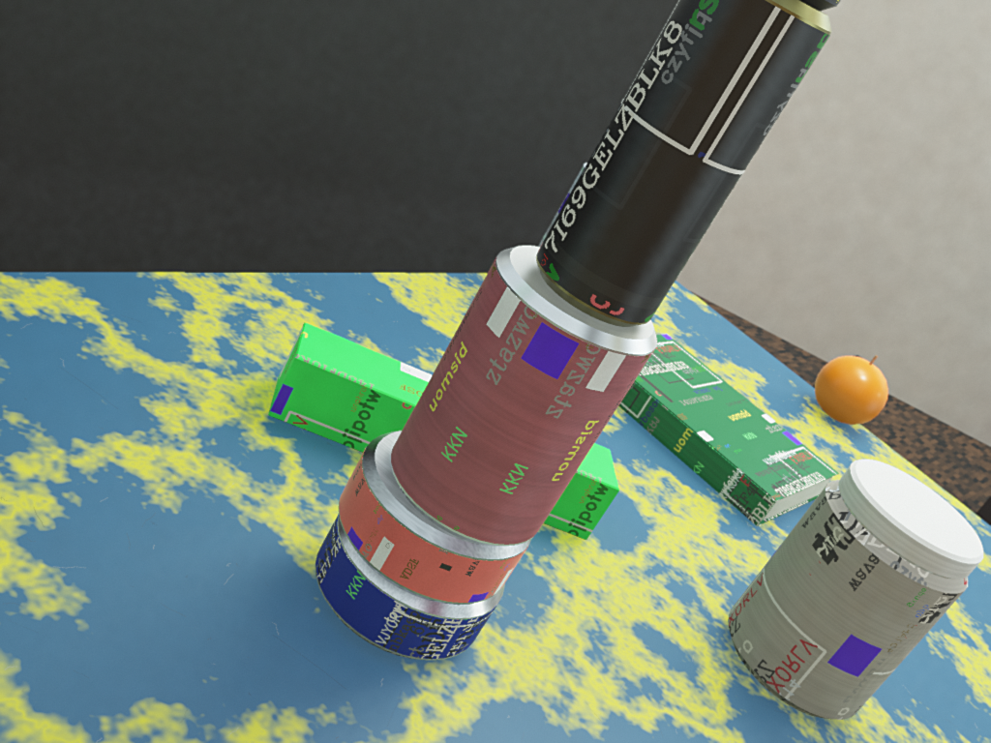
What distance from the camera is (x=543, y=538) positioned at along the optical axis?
2.067ft

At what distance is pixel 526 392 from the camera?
1.400 ft

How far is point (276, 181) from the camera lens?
2.993 feet

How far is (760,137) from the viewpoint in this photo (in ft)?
1.312

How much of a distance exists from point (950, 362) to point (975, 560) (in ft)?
13.153

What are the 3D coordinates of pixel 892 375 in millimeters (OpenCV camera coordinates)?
(1553, 17, 4319)

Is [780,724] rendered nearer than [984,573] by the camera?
Yes

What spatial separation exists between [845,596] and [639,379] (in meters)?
0.290

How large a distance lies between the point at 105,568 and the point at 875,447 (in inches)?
30.83

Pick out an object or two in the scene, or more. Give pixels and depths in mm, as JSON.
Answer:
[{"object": "book", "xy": [723, 435], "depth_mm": 818}]

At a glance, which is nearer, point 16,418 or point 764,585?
point 16,418

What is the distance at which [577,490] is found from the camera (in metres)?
0.632

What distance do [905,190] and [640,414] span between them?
3.533m

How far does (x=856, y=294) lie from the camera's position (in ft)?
13.736

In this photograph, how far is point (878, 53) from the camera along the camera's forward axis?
149.96 inches

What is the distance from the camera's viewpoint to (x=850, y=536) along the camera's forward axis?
0.572 meters

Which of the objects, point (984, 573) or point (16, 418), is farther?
point (984, 573)

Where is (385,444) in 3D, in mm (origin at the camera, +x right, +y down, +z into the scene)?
(-49, 33, 495)
